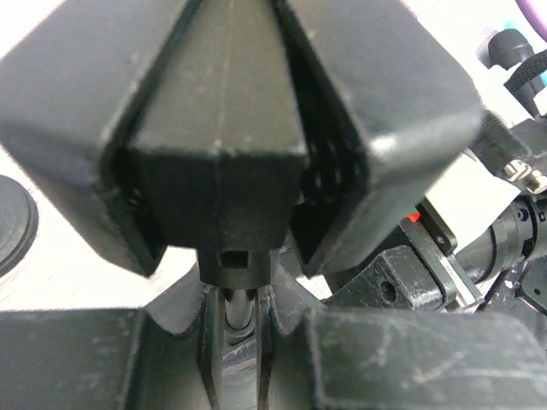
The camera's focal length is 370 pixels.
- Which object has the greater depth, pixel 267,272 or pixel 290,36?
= pixel 267,272
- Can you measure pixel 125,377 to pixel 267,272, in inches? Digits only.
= 2.6
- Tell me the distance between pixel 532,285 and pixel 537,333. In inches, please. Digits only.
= 1.7
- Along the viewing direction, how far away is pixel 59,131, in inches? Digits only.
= 1.4
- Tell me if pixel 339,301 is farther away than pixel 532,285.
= No.
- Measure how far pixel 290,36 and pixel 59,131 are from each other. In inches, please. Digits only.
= 1.2
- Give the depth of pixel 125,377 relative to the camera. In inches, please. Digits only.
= 1.3
